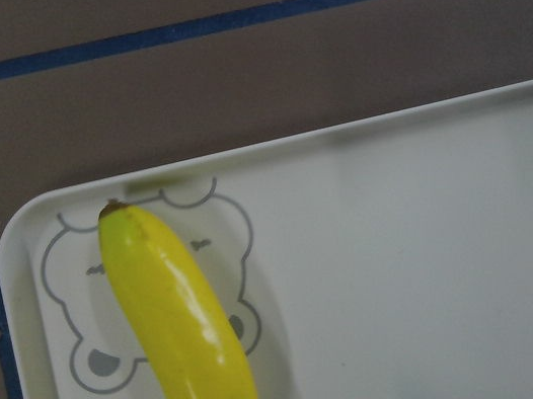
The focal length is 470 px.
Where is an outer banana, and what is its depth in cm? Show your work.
Location: (169, 303)
Edges: (131, 325), (209, 286)
Size in pixels = sqrt((209 - 131)^2 + (325 - 286)^2) = 87 px
Real size: about 4.0 cm
Depth = focal length * real size / size in pixels = 470 * 4.0 / 87 = 21.6 cm
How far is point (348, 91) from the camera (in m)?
0.27
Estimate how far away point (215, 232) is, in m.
0.26
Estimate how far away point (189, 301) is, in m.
0.22
